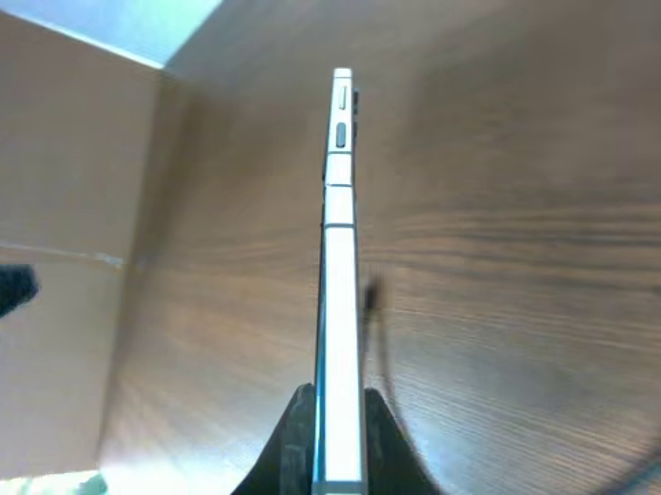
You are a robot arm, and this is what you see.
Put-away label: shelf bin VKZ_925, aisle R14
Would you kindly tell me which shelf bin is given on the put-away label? Shelf bin VKZ_925
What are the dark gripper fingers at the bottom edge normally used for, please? They are normally used for grasping and holding objects.
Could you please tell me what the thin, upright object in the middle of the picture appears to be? It appears to be a phone seen edge-on.
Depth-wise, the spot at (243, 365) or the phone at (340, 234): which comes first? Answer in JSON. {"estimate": "phone at (340, 234)"}
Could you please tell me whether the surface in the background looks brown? Yes, the surface in the background looks brown.
